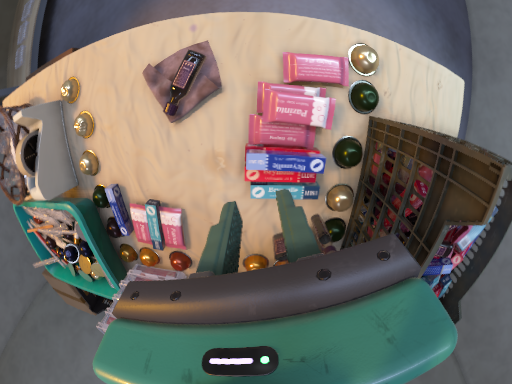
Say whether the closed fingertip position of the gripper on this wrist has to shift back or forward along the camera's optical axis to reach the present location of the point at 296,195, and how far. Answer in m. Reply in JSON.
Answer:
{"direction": "forward", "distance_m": 0.164}

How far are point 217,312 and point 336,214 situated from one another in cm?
34.8

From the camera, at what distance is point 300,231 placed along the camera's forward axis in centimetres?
9.6

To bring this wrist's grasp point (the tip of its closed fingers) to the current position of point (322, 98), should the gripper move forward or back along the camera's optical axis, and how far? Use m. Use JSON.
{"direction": "forward", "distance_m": 0.087}

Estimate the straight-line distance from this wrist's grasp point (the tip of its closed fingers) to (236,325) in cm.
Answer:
10.9

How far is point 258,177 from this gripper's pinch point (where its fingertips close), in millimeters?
155

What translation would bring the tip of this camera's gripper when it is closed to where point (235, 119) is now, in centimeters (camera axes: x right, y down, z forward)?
(-3.3, -12.0, 13.2)

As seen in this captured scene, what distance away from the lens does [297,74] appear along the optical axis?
0.784 ft

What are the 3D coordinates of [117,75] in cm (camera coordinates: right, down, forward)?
(-23.7, -19.9, 24.2)

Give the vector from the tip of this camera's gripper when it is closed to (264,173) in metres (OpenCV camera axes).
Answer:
(0.011, -0.039, 0.148)

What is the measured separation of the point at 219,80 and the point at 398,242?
0.29 m

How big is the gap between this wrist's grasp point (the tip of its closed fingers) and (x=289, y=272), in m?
0.09

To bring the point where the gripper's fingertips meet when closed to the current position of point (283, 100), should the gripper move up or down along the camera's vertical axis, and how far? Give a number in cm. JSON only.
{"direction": "up", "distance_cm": 13.1}

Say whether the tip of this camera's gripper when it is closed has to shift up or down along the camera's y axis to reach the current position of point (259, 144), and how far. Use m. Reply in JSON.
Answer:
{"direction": "up", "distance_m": 0.083}

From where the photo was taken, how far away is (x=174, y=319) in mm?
50

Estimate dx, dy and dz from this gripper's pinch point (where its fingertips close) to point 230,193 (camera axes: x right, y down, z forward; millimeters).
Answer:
(-46, -9, 187)

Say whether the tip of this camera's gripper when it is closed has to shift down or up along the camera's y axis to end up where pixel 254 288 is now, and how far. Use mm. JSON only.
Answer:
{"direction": "down", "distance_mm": 18}

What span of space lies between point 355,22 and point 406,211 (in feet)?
3.67

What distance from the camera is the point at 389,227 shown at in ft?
0.82

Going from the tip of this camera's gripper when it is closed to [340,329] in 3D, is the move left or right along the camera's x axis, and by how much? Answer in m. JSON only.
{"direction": "right", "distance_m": 0.018}
